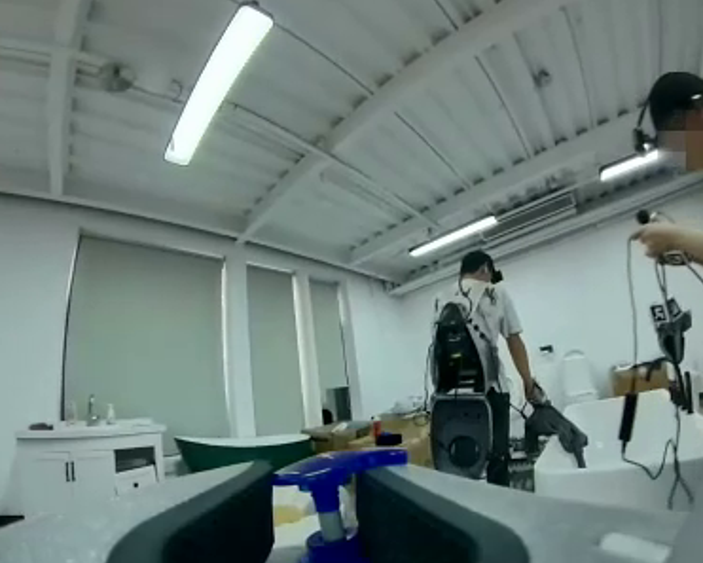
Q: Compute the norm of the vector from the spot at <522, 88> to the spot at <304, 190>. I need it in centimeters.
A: around 213.6 cm
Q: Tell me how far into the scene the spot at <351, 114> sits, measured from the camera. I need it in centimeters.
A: around 209.4 cm
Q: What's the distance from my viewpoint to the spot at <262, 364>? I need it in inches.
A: around 117.3 in
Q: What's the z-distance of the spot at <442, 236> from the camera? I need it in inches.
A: around 140.7 in
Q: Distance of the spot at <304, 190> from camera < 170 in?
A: yes
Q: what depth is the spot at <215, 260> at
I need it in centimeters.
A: around 308.6 cm
